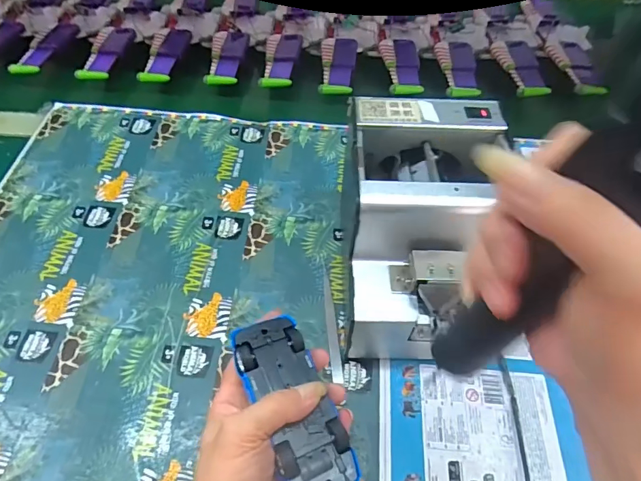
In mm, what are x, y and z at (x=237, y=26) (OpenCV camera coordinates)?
(-123, -317, 642)

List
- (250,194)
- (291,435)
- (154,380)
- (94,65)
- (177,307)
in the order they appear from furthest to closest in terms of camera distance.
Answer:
(94,65), (250,194), (177,307), (154,380), (291,435)

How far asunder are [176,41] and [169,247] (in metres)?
0.346

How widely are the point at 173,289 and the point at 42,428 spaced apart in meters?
0.148

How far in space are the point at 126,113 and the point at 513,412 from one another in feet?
1.804

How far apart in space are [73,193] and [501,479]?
498 mm

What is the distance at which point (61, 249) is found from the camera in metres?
0.438

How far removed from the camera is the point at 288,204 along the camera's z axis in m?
0.482

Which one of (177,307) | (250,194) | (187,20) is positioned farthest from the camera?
(187,20)

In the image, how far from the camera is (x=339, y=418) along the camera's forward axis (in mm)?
302

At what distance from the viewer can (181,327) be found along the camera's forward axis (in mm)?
394

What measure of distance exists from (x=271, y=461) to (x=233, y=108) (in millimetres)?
514

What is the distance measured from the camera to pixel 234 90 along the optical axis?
646 millimetres

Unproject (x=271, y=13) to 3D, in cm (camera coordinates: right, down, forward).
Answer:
(-7.6, -35.5, 67.9)

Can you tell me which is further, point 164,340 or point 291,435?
point 164,340

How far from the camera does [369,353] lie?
38.3cm

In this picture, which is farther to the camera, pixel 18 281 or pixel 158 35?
pixel 158 35

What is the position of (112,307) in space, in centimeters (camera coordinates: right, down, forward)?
(-19.5, 6.3, 40.5)

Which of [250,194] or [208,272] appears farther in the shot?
[250,194]

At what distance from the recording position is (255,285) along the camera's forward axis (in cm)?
42.3

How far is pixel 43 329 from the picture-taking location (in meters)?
0.390

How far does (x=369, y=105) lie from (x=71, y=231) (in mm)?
331

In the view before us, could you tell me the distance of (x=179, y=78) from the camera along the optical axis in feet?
2.049
